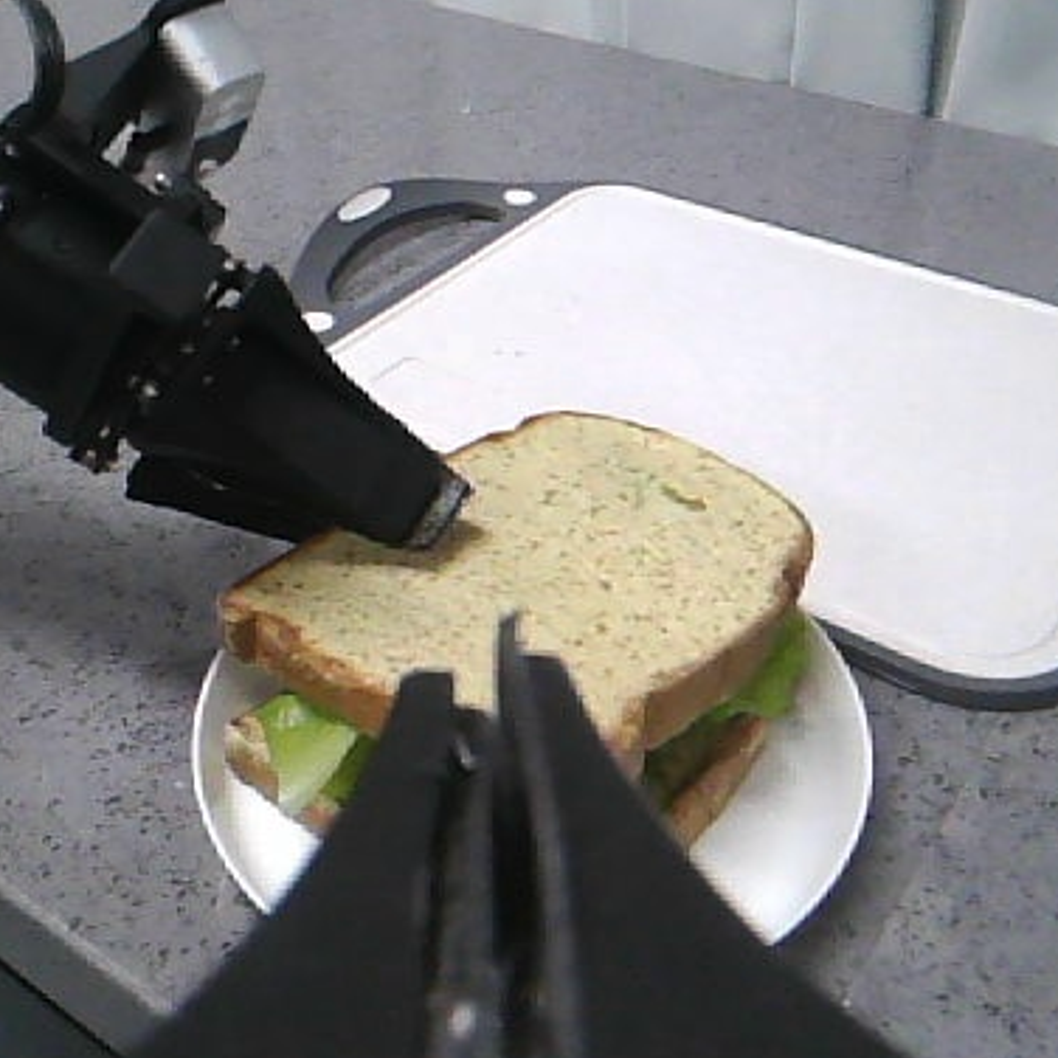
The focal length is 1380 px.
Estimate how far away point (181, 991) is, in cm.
33.5
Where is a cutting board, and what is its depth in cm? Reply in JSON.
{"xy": [991, 451], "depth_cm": 50.2}
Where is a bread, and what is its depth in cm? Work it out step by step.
Position in the image: (648, 564)
Edges: (300, 546), (778, 619)
Size in the image = sqrt((778 - 300)**2 + (619 - 546)**2) = 484 px
Real size ~ 13.0 cm
Depth = focal length * real size / size in the image = 1380 * 13.0 / 484 = 37.1 cm
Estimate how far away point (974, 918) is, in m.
0.349
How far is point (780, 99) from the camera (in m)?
0.799
